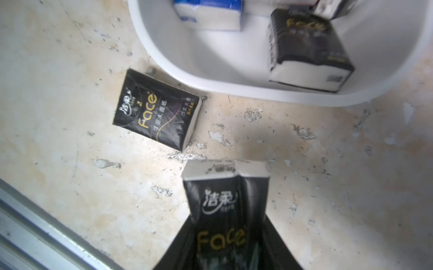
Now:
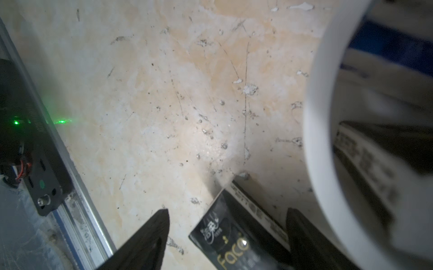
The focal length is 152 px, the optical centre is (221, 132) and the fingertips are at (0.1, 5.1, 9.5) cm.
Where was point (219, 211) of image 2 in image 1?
[129, 84]
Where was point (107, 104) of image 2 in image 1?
out of view
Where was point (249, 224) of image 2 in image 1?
[153, 83]
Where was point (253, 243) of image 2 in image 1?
[159, 94]
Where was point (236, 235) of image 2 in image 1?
[146, 94]
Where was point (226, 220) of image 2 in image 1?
[136, 88]
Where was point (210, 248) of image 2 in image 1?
[131, 119]
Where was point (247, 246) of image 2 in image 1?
[156, 98]
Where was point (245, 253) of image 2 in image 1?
[156, 104]
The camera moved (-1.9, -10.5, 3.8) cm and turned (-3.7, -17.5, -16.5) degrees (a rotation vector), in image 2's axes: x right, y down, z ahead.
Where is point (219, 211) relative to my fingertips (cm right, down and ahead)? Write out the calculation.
Same point in image 1: (129, 84)
Lens distortion: small
Corrected for the turn = (129, 84) rotated by (3.7, 17.5, 16.5) degrees = (198, 63)
Parallax in y = 63 − 211 = -148 px
Pixels from centre = 63 − 132 = -69 px
Depth = (focal length × move down − pixels from centre × move ahead) / parallax = (152 × (-10.5) − (-69) × 3.8) / (-148) = (-1596 − (-262.2)) / (-148) = -1333.8 / (-148) = 9.0 cm
Right of the camera ≈ -0.1 cm
Down from the camera ≈ 4.4 cm
From the fingertips = (right, down, depth) − fingertips = (-0.1, 4.4, 9.0) − (0.1, 5.1, 9.5) = (-0.2, -0.7, -0.5) cm
If I closed now, would that point be between the fingertips? yes
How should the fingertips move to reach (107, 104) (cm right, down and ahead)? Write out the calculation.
Same point in image 1: out of view, so can't triangulate
Estimated depth ≈ 15.5 cm
Right of the camera ≈ -11.7 cm
Down from the camera ≈ -2.7 cm
From the fingertips = (right, down, depth) − fingertips = (-11.7, -2.7, 15.5) − (0.1, 5.1, 9.5) = (-11.8, -7.8, 6.0) cm
If I closed now, would that point be between the fingertips? no
